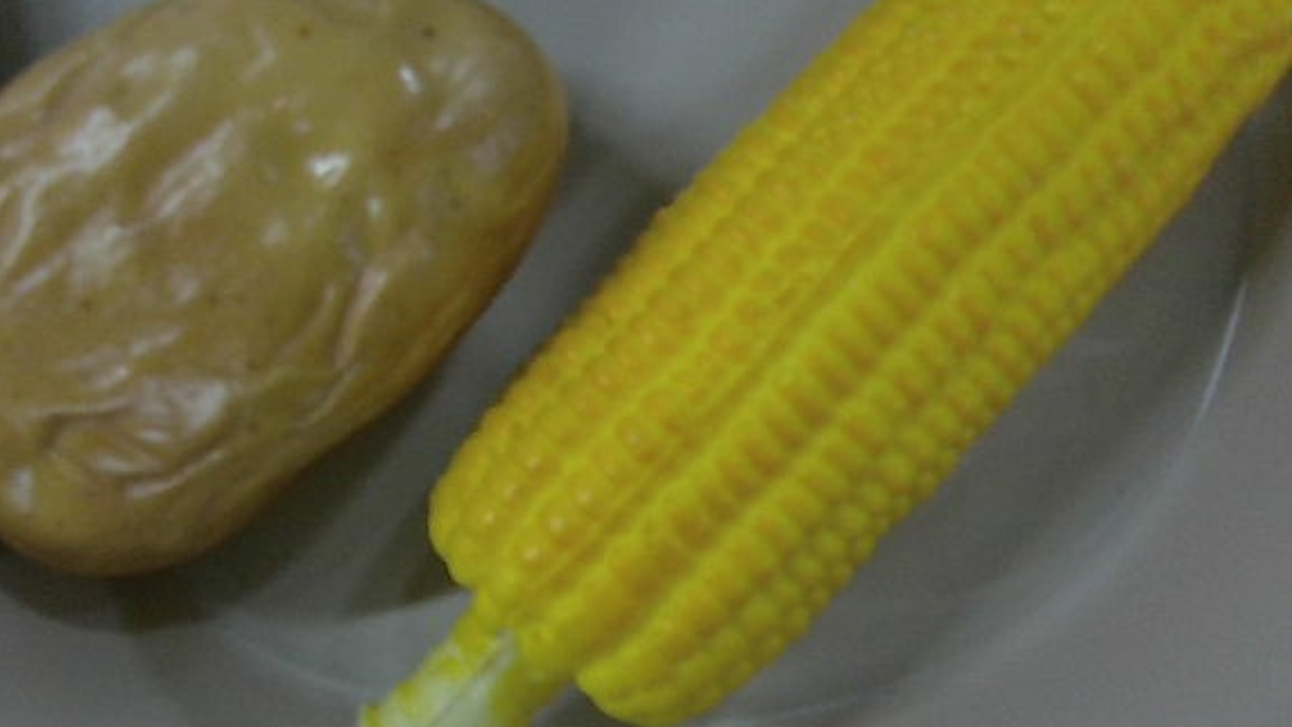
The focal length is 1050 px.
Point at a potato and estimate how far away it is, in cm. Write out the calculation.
Location: (197, 247)
Opposite edges: (64, 48), (365, 422)
Size in the image = √((365 − 64)² + (422 − 48)²) = 480 px
Physical size ≈ 5.8 cm
Distance from the camera = focal length × physical size / size in the image = 1050 × 5.8 / 480 = 12.7 cm
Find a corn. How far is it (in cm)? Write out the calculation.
Location: (827, 318)
Opposite edges: (661, 211), (953, 468)
Size in the image = √((953 − 661)² + (468 − 211)²) = 389 px
Physical size ≈ 5.0 cm
Distance from the camera = focal length × physical size / size in the image = 1050 × 5.0 / 389 = 13.5 cm
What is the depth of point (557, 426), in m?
0.13
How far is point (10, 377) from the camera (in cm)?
12.3
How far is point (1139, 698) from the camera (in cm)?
13.3
